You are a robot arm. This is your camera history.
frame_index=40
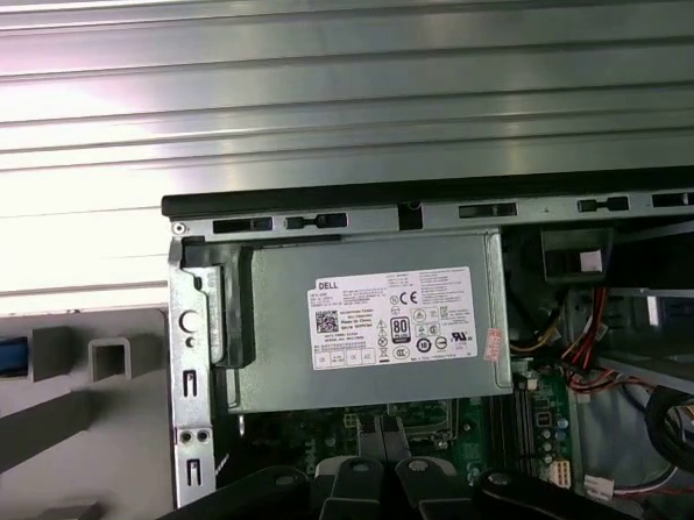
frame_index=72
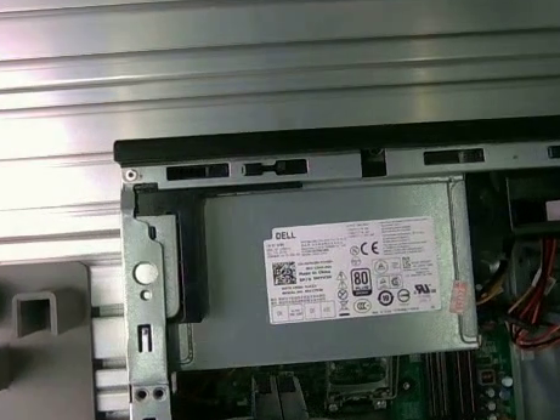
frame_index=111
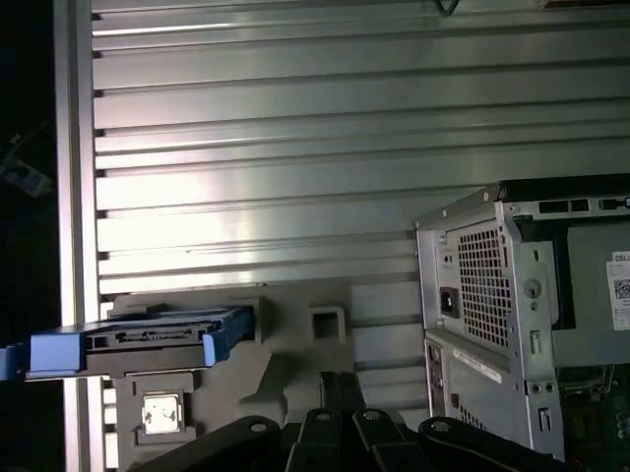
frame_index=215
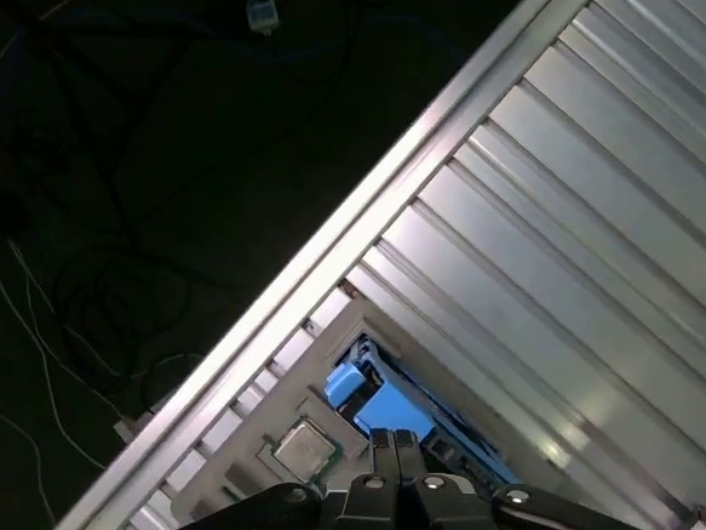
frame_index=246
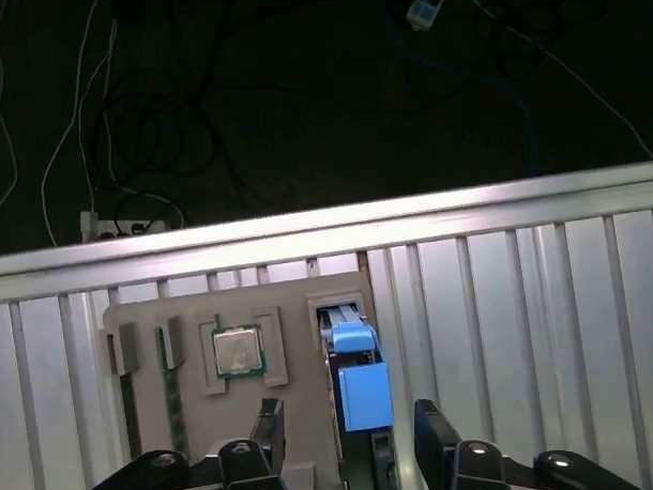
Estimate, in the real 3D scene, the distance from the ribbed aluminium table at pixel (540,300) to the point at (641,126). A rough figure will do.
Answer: 119 cm
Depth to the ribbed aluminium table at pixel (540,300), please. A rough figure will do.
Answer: 33 cm
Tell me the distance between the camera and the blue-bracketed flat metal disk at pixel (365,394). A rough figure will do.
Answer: 17 cm
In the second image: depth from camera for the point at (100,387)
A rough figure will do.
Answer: 35 cm
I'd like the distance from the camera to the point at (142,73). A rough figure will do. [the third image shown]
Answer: 38 cm
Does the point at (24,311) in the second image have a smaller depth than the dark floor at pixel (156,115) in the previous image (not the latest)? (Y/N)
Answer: Y
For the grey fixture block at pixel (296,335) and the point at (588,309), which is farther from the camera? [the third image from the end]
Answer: the grey fixture block at pixel (296,335)
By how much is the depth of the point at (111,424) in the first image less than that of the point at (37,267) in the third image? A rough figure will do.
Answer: 82 cm
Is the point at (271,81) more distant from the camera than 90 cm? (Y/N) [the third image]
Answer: N
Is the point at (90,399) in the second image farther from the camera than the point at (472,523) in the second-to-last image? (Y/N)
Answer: Y
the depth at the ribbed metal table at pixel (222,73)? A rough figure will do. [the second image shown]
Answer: 38 cm
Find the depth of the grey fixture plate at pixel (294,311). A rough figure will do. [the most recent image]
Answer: 32 cm
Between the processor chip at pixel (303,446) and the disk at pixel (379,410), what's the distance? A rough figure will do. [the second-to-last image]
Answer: 16 cm
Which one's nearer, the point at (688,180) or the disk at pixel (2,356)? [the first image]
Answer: the point at (688,180)
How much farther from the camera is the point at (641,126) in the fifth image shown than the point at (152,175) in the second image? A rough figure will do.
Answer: 100 cm
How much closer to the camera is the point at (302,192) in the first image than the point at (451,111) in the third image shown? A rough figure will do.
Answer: 17 cm
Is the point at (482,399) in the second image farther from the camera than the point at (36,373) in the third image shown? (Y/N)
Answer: Y
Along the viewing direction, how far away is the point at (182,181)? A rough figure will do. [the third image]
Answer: 37 cm
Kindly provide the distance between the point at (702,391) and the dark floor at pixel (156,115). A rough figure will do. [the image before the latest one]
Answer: 124 cm
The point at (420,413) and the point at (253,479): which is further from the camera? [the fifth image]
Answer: the point at (420,413)
